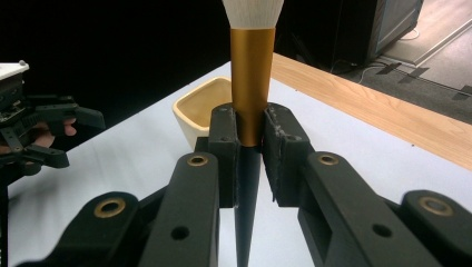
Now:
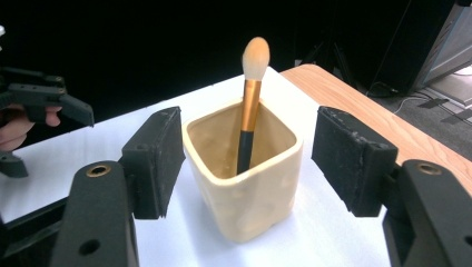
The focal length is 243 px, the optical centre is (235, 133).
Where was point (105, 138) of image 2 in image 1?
[109, 144]
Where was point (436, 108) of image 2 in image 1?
[392, 72]
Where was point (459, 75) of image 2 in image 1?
[405, 40]
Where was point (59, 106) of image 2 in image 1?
[74, 118]
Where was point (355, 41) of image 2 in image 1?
[309, 28]
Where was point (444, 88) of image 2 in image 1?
[395, 54]
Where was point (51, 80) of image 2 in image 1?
[64, 99]
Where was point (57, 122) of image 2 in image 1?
[74, 132]
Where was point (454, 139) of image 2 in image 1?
[412, 95]
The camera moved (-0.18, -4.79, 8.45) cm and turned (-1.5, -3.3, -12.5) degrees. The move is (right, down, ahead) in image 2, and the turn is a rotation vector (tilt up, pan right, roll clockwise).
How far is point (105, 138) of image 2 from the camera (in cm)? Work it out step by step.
Match in image 1: (109, 144)
Lens distortion: small
With the camera's turn undone = (109, 144) rotated by (1.5, 3.3, 12.5) degrees = (127, 112)
Shift in y = 112 - 138 = -26 px
Pixels from centre = 112 - 133 = -21 px
Depth = (focal length * move down - pixels from centre * move ahead) / shift = (243 * (-4.79) - (-21) * 8.45) / (-26) = (-1163.97 - (-177.45)) / (-26) = -986.52 / (-26) = 37.9 cm
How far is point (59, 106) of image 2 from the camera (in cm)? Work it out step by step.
Match in image 1: (74, 118)
Lens distortion: small
With the camera's turn undone = (74, 118) rotated by (1.5, 3.3, 12.5) degrees = (100, 80)
Shift in x = 100 - 59 = 41 px
Pixels from centre = 100 - 235 = -135 px
Depth = (focal length * move right - pixels from centre * move ahead) / shift = (243 * (-0.18) - (-135) * 8.45) / 41 = (-43.74 - (-1140.75)) / 41 = 1097.01 / 41 = 26.8 cm
